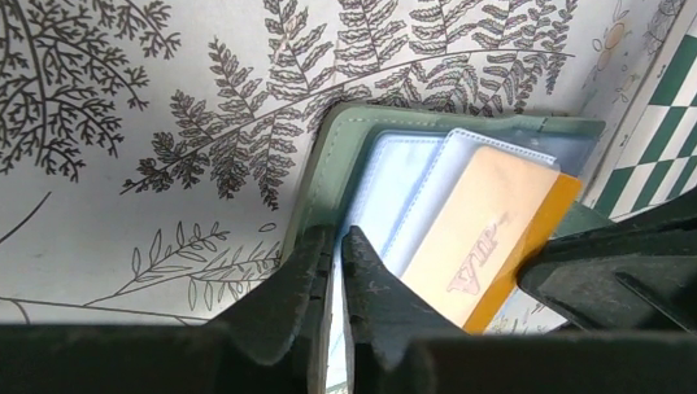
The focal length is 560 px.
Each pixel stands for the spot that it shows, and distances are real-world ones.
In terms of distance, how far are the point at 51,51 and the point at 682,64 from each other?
0.970ft

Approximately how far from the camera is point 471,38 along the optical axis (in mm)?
154

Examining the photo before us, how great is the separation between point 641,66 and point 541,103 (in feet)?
0.274

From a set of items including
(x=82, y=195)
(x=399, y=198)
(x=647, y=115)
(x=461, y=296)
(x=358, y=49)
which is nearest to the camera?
(x=82, y=195)

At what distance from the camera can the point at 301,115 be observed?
12.6cm

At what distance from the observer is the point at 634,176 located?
0.325m

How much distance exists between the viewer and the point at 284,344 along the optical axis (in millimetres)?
72

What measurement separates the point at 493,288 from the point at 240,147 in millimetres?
117

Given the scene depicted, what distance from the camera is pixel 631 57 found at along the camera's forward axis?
237 millimetres

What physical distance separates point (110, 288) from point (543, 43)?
148 mm

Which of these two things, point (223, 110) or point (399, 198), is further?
point (399, 198)

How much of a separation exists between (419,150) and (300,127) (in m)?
0.040

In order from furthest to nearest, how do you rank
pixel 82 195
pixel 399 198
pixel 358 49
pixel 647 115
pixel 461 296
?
pixel 647 115, pixel 461 296, pixel 399 198, pixel 358 49, pixel 82 195

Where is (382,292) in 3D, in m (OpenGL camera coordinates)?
(0.006, -0.016, -0.096)

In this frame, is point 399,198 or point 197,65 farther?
point 399,198

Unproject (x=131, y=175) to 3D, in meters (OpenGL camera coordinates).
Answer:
(-0.041, 0.004, -0.105)

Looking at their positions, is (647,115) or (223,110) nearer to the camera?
(223,110)

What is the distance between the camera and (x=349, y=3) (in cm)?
11.8

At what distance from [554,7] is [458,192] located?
0.221 ft

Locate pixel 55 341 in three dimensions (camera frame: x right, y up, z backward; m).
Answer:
(-0.018, -0.009, -0.034)

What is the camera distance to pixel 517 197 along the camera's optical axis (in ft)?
0.590

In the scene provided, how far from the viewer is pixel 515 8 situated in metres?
0.160

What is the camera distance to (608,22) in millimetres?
204
